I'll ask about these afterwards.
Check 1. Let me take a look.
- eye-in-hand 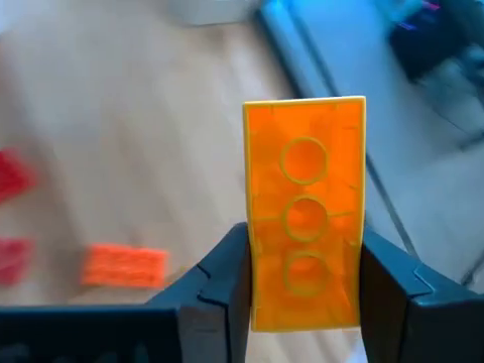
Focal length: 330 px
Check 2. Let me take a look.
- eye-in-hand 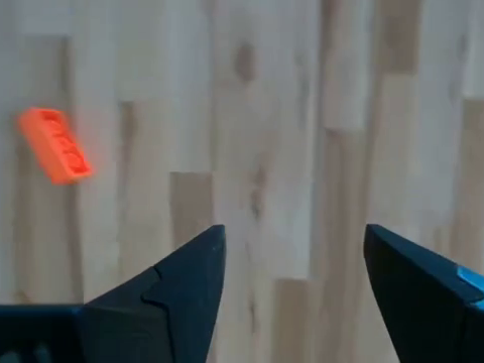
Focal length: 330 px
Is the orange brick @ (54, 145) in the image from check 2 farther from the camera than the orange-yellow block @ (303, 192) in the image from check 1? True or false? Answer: True.
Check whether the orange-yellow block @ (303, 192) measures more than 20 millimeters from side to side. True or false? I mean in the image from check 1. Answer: True.
